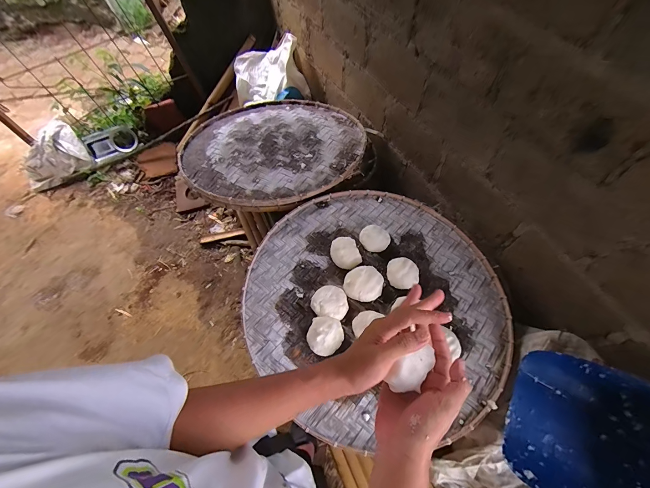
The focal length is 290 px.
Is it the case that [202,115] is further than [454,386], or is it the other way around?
[202,115]

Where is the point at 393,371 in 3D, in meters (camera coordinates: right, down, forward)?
(0.081, 0.152, 0.350)

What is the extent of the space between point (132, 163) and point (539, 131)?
2024 mm

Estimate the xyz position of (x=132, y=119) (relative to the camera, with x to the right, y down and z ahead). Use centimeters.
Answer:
(-118.2, -76.3, 181.0)

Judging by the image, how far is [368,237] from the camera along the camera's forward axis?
88.8 cm

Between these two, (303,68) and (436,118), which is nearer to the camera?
(436,118)

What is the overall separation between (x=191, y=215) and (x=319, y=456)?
52.88 inches

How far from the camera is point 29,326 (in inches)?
52.19

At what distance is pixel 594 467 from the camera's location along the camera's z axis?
2.064ft

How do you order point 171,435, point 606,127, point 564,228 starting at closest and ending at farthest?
point 171,435 < point 606,127 < point 564,228

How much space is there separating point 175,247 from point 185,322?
0.434 metres

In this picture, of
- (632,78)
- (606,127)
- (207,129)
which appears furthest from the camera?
(207,129)

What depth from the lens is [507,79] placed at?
0.664 meters

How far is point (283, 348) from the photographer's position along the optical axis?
0.733 metres

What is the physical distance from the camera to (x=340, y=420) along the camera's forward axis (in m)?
0.663

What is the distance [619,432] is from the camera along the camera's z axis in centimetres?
65.3

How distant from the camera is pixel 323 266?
86.0cm

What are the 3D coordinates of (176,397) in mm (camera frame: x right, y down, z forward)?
(-164, 170, 325)

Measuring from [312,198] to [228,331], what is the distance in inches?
31.83

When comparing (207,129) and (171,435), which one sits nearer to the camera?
(171,435)

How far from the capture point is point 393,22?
877 millimetres

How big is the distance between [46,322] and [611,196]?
205.9 cm

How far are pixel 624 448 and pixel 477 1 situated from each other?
1026 mm
